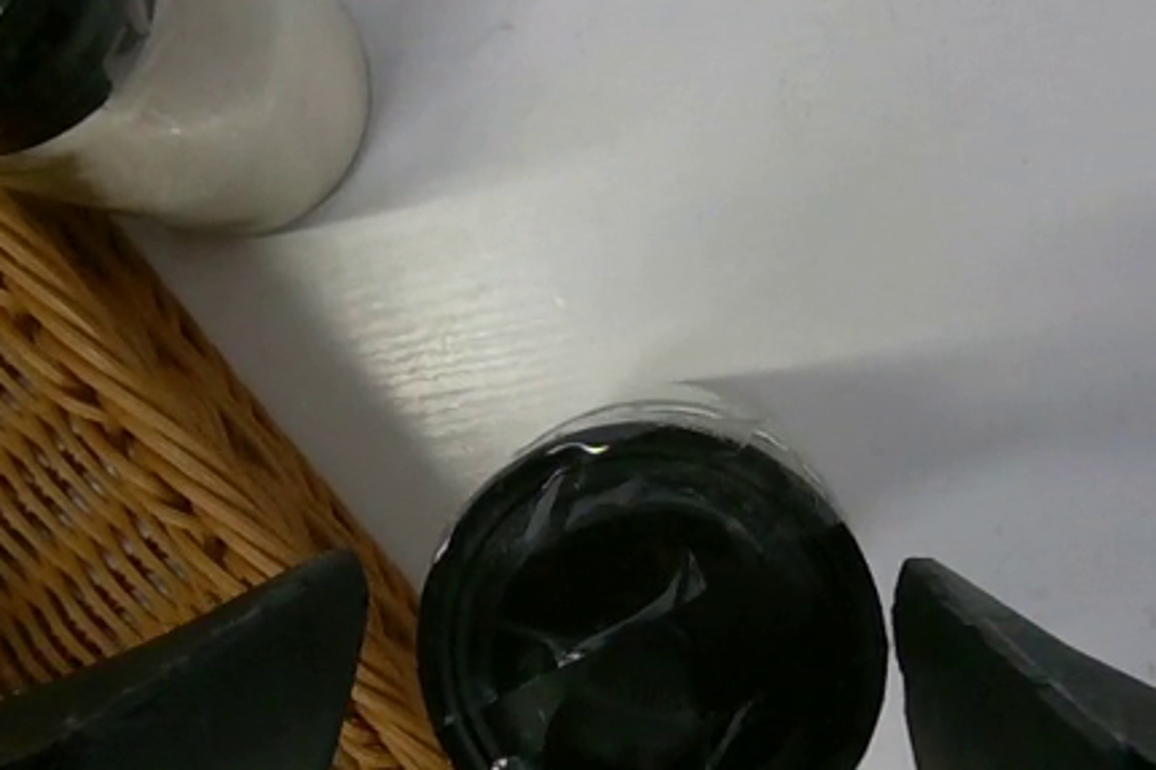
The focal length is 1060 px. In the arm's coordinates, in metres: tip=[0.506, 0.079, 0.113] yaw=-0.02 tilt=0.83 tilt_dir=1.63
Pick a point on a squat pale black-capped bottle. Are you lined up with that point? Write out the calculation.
Squat pale black-capped bottle: pixel (655, 709)
Going straight down, the gripper lands at: (625, 578)
Gap right in the picture: about 0.006 m
Gap up in the picture: about -0.014 m
Picture right, in the arm's axes = (cos(yaw), sin(yaw)) = (cos(-0.02), sin(-0.02)) = (1.000, -0.020)
Picture up, in the arm's axes = (-sin(yaw), cos(yaw)) = (0.020, 1.000)
Move = gap right * picture right + gap up * picture up = 0.006 * (1.000, -0.020) + (-0.014) * (0.020, 1.000) = (0.006, -0.014) m
New position = tip + move = (0.506, 0.079) + (0.006, -0.014) = (0.512, 0.065) m
Distance to move = sqrt(0.006^2 + (-0.014)^2) = 0.015 m
Lined up (within 0.02 m)? 0.015 < 0.02, so yes
